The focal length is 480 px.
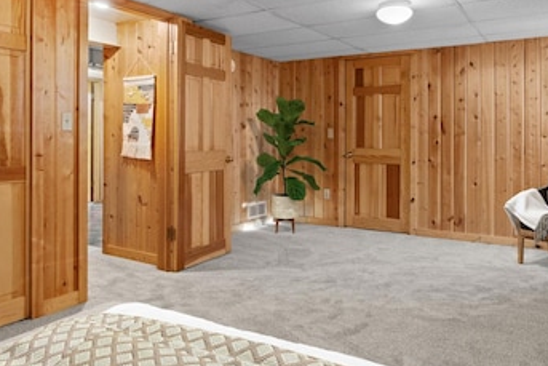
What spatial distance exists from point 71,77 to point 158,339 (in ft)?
8.30

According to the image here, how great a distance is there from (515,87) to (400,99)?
1.32 m

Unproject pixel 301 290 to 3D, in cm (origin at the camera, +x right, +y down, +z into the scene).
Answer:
(21, 82, 390)

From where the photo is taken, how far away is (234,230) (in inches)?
245

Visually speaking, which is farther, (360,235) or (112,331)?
(360,235)

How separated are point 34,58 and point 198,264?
239 centimetres

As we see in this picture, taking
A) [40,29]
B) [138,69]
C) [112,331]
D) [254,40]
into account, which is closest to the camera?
[112,331]

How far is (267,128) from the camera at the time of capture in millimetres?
6736

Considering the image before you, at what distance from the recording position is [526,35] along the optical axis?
5105 mm

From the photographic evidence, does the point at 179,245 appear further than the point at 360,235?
No

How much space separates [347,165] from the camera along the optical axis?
6.64m

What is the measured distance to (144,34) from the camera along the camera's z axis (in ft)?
14.7

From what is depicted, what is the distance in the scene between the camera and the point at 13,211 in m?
3.12

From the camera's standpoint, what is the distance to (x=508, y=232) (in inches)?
219

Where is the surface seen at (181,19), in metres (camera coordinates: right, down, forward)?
(-0.84, -1.48, 4.22)

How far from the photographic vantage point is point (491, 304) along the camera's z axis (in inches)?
142

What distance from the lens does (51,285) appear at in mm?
3363

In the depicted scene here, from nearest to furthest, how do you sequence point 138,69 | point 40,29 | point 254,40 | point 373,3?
point 40,29 → point 373,3 → point 138,69 → point 254,40

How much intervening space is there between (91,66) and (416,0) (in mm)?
5469

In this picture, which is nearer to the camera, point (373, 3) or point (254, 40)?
point (373, 3)

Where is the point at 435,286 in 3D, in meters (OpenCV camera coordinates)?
(1.29, 0.81, 4.01)

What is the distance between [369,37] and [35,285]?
3971 mm

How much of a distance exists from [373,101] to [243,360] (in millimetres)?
5425
